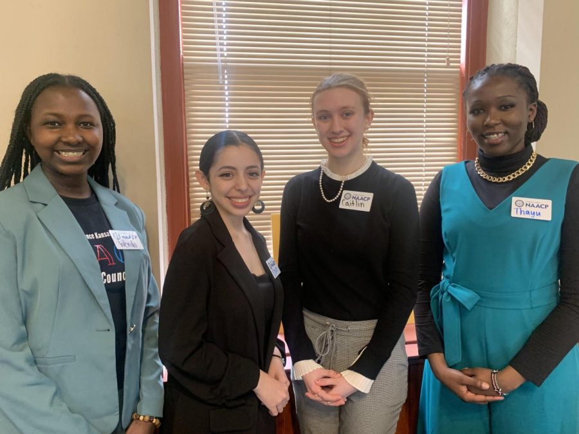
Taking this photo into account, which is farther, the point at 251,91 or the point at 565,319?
the point at 251,91

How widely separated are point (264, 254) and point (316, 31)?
122 cm

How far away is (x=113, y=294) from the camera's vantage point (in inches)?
45.7

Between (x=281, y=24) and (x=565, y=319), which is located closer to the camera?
(x=565, y=319)

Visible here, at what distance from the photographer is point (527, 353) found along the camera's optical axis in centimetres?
122

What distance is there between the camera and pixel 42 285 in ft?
3.33

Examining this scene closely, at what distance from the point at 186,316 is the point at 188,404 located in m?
0.27

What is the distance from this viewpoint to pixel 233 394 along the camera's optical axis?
109 centimetres

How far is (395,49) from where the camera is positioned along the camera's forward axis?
200 centimetres

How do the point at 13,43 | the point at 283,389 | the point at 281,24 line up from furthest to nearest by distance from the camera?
1. the point at 281,24
2. the point at 13,43
3. the point at 283,389

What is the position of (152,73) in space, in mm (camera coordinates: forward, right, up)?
(1564, -544, 568)

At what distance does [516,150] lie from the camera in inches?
51.3

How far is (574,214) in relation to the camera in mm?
1227

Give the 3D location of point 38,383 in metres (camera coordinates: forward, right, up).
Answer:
(0.98, -0.63, -0.42)

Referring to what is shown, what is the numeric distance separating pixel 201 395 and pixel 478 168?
46.0 inches

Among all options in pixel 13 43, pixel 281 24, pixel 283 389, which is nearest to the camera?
pixel 283 389

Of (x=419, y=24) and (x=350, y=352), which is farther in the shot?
(x=419, y=24)

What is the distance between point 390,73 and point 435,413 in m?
1.56

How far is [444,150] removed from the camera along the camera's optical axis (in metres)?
2.12

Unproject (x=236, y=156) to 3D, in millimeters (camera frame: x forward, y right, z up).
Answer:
(1169, -157, 179)

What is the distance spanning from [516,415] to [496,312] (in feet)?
1.09

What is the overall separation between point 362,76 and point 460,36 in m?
0.59

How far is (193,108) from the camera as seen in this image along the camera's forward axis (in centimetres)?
184
